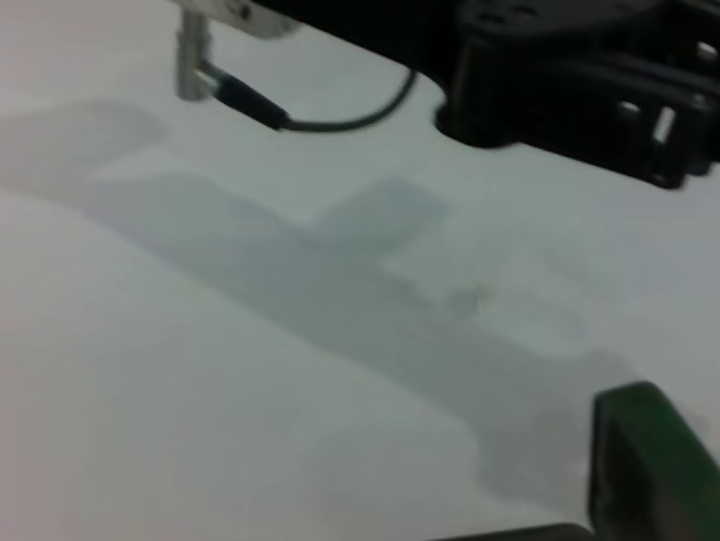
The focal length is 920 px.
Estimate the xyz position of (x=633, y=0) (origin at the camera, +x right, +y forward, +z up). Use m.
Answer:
(0.066, 0.226, 0.065)

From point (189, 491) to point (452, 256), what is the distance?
174mm

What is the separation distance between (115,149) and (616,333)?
24.7cm

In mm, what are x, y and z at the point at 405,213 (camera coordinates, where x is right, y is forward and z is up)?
(21, 440, 27)

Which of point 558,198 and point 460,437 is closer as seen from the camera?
point 460,437

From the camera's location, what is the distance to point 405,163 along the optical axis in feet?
1.570

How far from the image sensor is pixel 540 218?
45.5 cm

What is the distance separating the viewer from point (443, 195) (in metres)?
0.459

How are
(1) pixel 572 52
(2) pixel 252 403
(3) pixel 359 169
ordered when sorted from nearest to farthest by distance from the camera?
(1) pixel 572 52, (2) pixel 252 403, (3) pixel 359 169

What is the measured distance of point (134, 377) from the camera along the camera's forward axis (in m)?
0.329

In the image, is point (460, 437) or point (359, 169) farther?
point (359, 169)

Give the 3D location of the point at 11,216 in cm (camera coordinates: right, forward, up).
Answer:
(-14.5, 39.4, 2.2)

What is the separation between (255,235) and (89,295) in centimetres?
7.9

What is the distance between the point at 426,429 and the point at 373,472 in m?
0.029

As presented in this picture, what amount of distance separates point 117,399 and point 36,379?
29mm

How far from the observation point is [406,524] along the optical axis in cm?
29.4

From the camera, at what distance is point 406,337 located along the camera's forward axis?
36.7cm

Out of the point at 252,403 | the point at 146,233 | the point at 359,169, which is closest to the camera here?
the point at 252,403

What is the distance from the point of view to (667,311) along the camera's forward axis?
0.409 meters

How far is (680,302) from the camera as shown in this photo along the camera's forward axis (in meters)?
0.416

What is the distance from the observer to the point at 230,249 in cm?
39.7

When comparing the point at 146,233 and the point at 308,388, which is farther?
the point at 146,233

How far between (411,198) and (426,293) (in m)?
0.075
